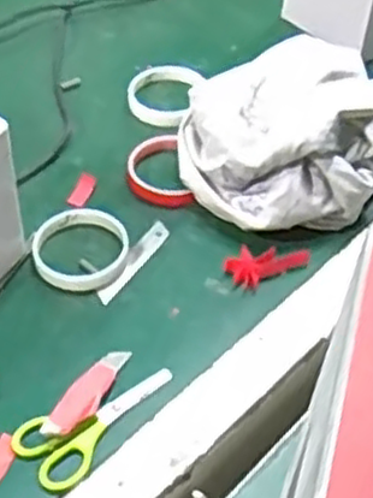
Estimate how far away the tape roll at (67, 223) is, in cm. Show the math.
Opposite edges: (30, 248), (129, 248)
True size across the line of sight: about 8.8 cm
Size in the image = 129 - 30 = 99 px
Focal length: about 850 px
Distance = focal length * true size / size in the image = 850 * 8.8 / 99 = 75.6 cm
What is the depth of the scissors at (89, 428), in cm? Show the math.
Opposite edges: (37, 478), (172, 374)
True size across the line of sight: about 12.6 cm
Size in the image = sqrt((172 - 37)^2 + (478 - 374)^2) = 170 px
Distance = focal length * true size / size in the image = 850 * 12.6 / 170 = 63.0 cm
